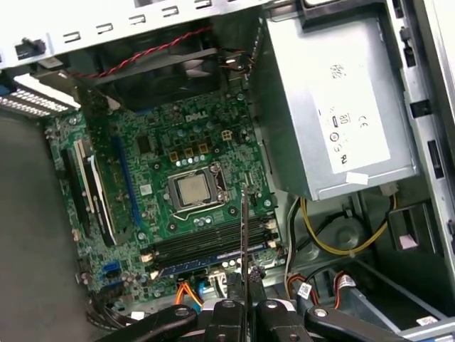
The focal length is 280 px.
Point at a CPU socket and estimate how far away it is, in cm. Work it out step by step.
Position in the image: (197, 189)
Edge pixels: (170, 195), (224, 182)
Size in pixels = √((224 - 170)² + (195 - 182)²) = 56 px
Real size ≈ 6.6 cm
Distance from the camera = focal length × real size / size in pixels = 280 × 6.6 / 56 = 33.0 cm
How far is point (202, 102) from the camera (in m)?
0.340
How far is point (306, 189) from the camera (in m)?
0.206
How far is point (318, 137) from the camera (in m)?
0.199
